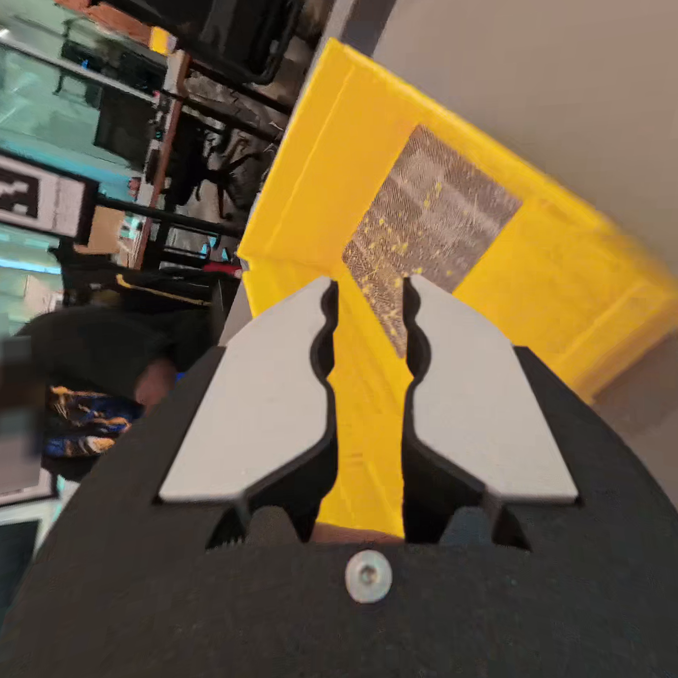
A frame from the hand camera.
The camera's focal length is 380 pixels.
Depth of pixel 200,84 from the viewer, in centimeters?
376.0 centimeters

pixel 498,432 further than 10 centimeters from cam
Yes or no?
no

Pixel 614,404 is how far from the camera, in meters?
0.189 meters

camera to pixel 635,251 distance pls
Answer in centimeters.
12.7 centimeters

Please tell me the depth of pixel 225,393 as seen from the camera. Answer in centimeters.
8.5 centimeters

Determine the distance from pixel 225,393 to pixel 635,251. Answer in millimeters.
144 millimeters

